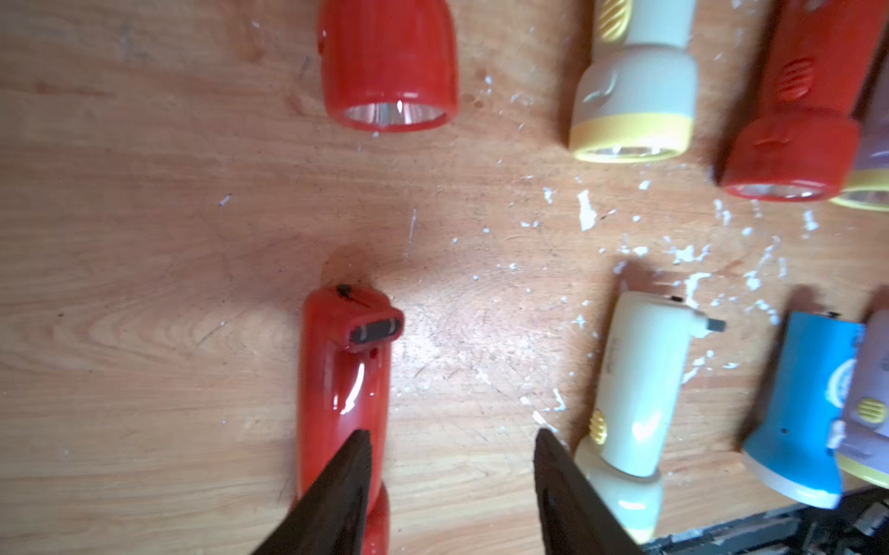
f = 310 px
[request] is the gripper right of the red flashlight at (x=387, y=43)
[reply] Yes.
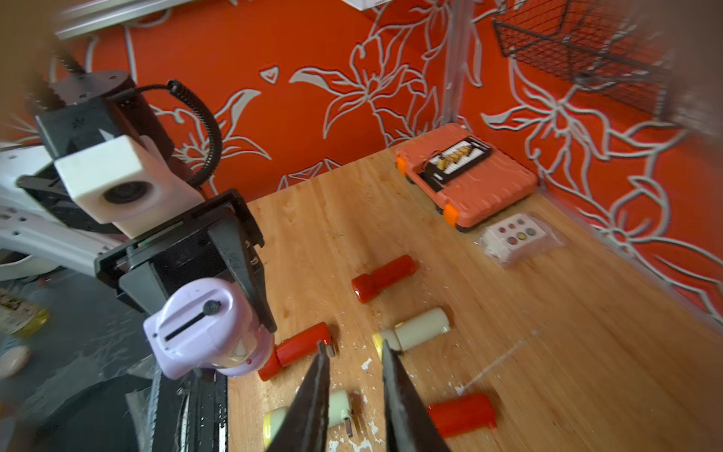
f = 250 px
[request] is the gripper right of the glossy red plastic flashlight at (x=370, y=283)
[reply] No.
